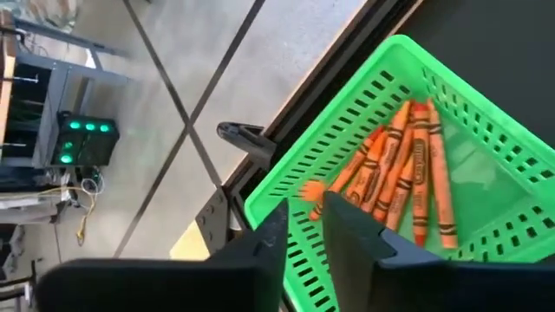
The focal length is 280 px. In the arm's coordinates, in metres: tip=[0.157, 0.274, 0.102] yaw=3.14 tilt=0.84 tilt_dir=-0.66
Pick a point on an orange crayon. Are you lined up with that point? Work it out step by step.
Orange crayon: pixel (440, 176)
Spot straight below the gripper: (394, 201)
Gap right in the image ≈ 0.026 m
Gap up in the image ≈ 0.015 m
Image right, in the arm's axes = (cos(yaw), sin(yaw)) = (cos(3.14), sin(3.14)) = (-1.000, 0.002)
Image up, in the arm's axes = (-sin(yaw), cos(yaw)) = (-0.002, -1.000)
Move = gap right · image right + gap up · image up = 0.026 · (-1.000, 0.002) + 0.015 · (-0.002, -1.000) = (-0.026, -0.015) m
Target = tip + move = (0.157, 0.274) + (-0.026, -0.015) = (0.131, 0.259) m
Length of the move = √((-0.026)² + (-0.015)²) = 0.030 m
Lined up (within 0.02 m)? 0.030 ≥ 0.02, so no
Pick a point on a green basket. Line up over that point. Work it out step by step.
Green basket: pixel (513, 241)
Spot straight below the gripper: (394, 201)
Gap right in the image ≈ 0.058 m
Gap up in the image ≈ -0.018 m
Image right, in the arm's axes = (cos(yaw), sin(yaw)) = (cos(3.14), sin(3.14)) = (-1.000, 0.002)
Image up, in the arm's axes = (-sin(yaw), cos(yaw)) = (-0.002, -1.000)
Move = gap right · image right + gap up · image up = 0.058 · (-1.000, 0.002) + (-0.018) · (-0.002, -1.000) = (-0.058, 0.018) m
Target = tip + move = (0.157, 0.274) + (-0.058, 0.018) = (0.099, 0.292) m
Length of the move = √((-0.058)² + 0.018²) = 0.061 m
Lined up before moving (within 0.02 m)? 0.061 ≥ 0.02, so no
